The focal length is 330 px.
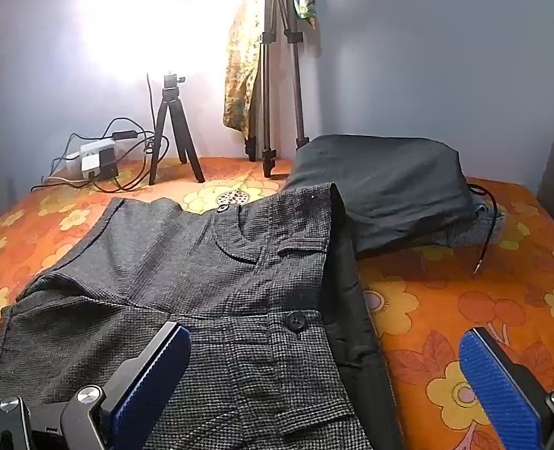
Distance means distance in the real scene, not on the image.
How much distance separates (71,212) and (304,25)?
1.773ft

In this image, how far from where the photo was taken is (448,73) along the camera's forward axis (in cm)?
48.5

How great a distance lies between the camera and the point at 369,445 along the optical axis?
6.58 inches

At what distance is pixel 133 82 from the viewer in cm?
61.5

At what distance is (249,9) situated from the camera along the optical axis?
481mm

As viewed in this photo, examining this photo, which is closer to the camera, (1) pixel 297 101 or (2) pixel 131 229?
(2) pixel 131 229

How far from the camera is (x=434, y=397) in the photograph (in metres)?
0.218

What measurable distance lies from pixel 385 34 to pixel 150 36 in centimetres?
45.4

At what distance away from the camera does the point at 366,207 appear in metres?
0.372

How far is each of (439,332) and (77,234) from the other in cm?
52.2

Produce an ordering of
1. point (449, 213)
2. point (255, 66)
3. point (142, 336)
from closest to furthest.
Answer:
point (142, 336) → point (449, 213) → point (255, 66)

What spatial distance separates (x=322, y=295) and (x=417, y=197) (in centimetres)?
16.5

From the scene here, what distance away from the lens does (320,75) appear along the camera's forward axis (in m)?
0.550

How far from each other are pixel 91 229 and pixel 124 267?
16.8 cm

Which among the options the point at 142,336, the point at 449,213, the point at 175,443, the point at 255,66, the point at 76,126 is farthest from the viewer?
the point at 76,126

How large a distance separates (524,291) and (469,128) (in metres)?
0.355

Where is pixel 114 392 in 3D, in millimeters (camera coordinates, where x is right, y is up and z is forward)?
(-43, -42, 69)

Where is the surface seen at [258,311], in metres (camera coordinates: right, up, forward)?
(-0.018, -0.078, 0.291)

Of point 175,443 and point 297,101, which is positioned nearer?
point 175,443

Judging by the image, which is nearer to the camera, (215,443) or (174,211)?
(215,443)

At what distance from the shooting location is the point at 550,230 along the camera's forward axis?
1.334 ft

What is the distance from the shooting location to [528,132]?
19.34 inches

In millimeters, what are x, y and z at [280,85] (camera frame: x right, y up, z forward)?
(1, 256, 565)
